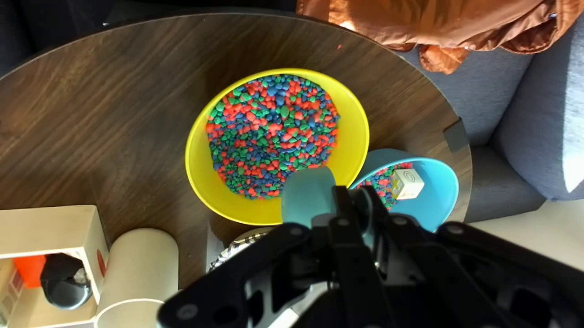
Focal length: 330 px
range to the point at (57, 180) (m) = 0.342
range to the point at (7, 184) (m) = 0.331
range to the point at (537, 212) (m) = 1.588
range to the point at (517, 44) (m) = 0.744
range to the point at (196, 73) (m) = 0.314
range to the point at (300, 253) (m) = 0.116
the point at (560, 24) depth from viewpoint (m) = 0.678
point-to-point distance the point at (300, 253)–the point at (7, 184) (m) = 0.358
